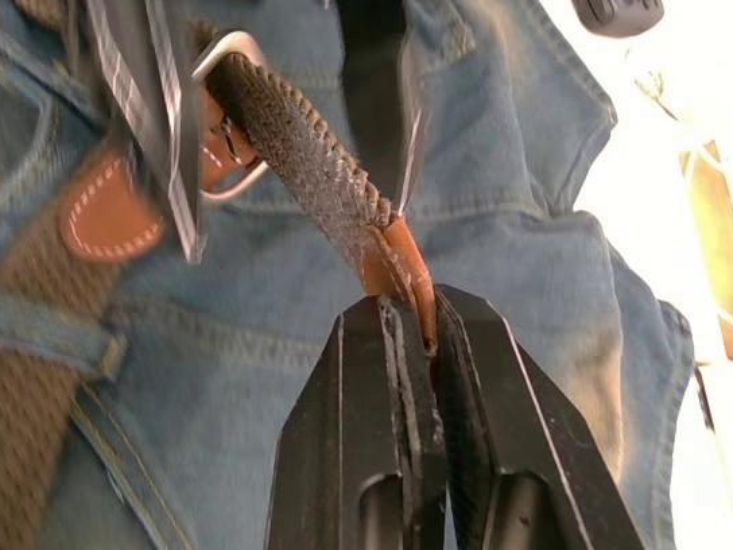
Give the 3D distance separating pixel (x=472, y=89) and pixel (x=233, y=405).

Somewhere around 0.209 meters.

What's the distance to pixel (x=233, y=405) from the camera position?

0.192 meters, roughly.

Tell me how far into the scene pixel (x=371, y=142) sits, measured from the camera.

It's 0.162 meters away.

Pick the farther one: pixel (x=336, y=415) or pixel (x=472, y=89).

Looks like pixel (x=472, y=89).

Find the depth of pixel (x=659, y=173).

I'd say 0.477 meters.

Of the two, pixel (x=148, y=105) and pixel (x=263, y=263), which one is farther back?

The more distant is pixel (x=263, y=263).

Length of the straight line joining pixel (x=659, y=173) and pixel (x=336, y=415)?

It comes to 0.506 meters.

